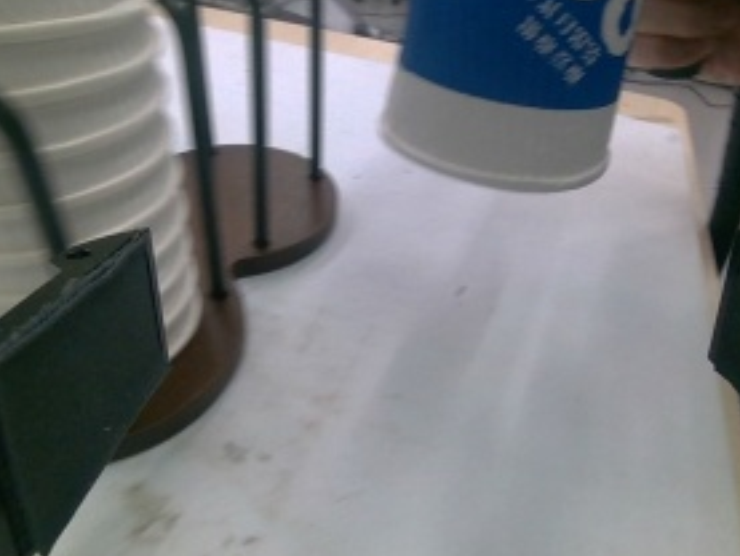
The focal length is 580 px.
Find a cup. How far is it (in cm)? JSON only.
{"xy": [514, 44], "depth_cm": 14.9}
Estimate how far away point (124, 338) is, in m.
0.08
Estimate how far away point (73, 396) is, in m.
0.07
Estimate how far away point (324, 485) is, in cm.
18.7
